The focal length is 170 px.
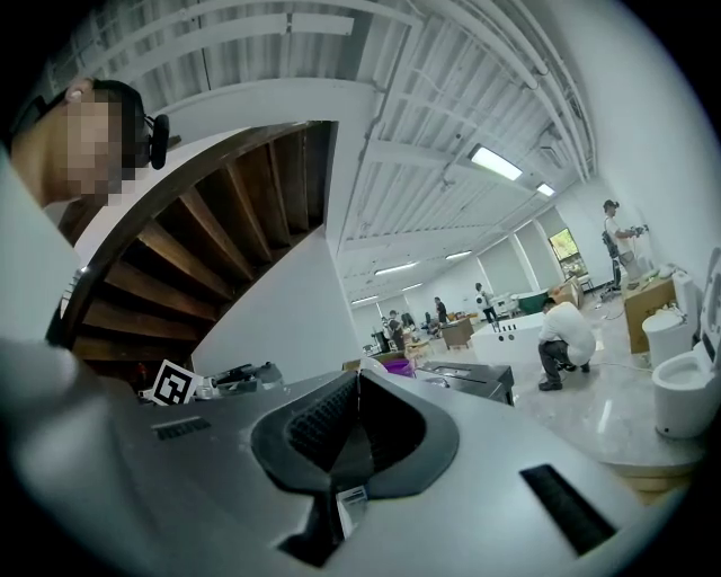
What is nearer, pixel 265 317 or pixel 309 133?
pixel 309 133

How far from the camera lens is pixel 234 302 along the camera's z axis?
150.5 cm

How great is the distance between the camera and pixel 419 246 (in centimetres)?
382.1

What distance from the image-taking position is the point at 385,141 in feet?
4.145

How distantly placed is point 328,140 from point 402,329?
5.064 metres

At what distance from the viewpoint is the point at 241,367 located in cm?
105.5

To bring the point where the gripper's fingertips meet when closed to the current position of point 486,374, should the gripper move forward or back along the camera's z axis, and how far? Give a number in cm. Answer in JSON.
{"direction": "forward", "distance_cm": 84.4}

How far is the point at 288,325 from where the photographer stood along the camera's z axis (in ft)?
5.399

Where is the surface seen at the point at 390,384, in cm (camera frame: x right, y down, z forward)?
(1.7, 5.2, 8.3)

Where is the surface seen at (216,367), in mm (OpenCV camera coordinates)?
(-1395, 796, 1301)

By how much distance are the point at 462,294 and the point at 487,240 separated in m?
1.801

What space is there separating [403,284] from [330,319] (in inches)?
151.27

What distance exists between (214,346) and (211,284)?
27.81 inches

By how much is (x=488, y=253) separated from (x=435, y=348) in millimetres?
3417

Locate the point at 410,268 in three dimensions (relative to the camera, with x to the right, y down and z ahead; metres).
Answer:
(1.472, -0.527, 4.613)

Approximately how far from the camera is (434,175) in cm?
184.6

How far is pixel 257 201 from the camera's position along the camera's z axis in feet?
3.564

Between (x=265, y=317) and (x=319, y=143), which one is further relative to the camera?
(x=265, y=317)

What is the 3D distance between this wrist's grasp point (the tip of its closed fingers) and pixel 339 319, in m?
1.764

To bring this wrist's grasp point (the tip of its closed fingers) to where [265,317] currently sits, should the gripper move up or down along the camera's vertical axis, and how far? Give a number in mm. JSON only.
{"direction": "down", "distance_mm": 248}

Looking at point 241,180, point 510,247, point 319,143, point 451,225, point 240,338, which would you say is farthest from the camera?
point 510,247

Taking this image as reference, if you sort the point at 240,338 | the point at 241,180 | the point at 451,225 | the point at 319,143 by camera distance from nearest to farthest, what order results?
the point at 241,180 < the point at 319,143 < the point at 240,338 < the point at 451,225

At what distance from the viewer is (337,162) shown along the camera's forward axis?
1152 millimetres

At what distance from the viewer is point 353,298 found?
4937 mm

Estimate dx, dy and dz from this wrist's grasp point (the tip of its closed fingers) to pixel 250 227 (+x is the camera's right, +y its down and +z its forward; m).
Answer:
(-0.808, -0.514, 1.022)

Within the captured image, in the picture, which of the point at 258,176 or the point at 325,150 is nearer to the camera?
the point at 258,176

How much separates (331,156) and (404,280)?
436.8cm
